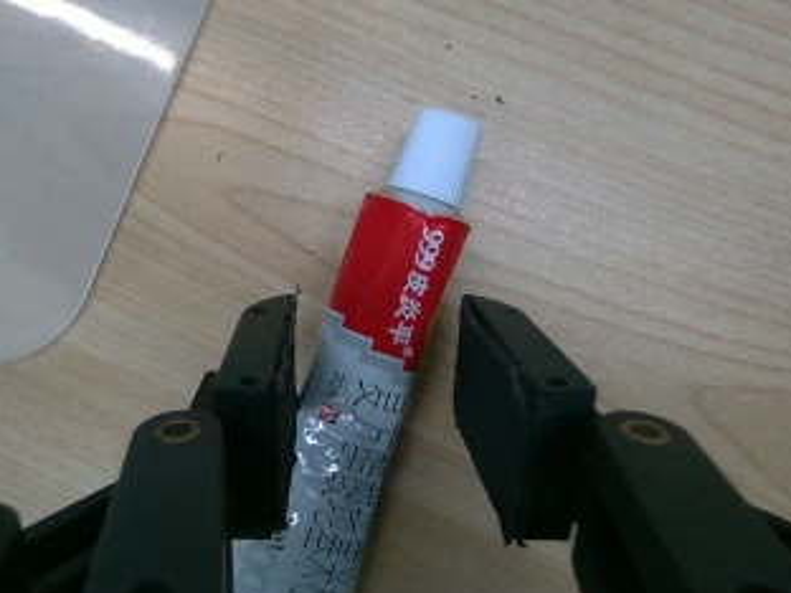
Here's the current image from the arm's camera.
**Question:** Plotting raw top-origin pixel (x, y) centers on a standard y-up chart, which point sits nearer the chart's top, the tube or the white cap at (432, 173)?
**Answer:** The tube

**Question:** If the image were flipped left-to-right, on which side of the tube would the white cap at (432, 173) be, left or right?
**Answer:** Left

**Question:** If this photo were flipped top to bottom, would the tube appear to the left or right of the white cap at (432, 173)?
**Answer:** Left

